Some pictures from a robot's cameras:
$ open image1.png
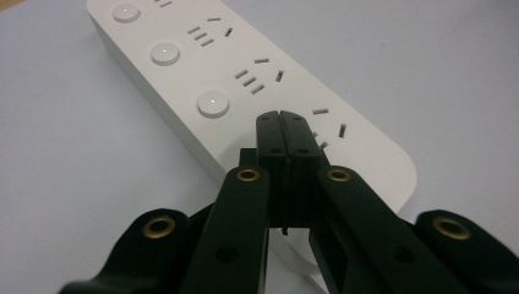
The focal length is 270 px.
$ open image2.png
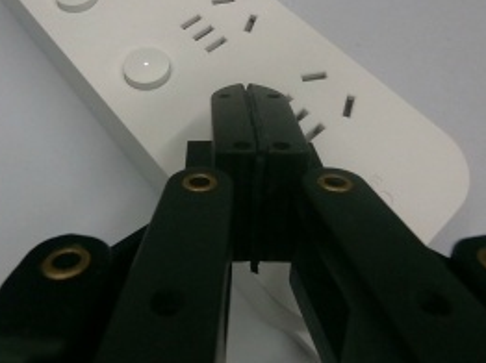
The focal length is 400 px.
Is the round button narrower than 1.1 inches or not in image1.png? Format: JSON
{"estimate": true}
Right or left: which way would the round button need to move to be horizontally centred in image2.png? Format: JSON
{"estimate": "right"}
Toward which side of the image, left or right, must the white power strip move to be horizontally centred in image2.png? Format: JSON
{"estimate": "right"}
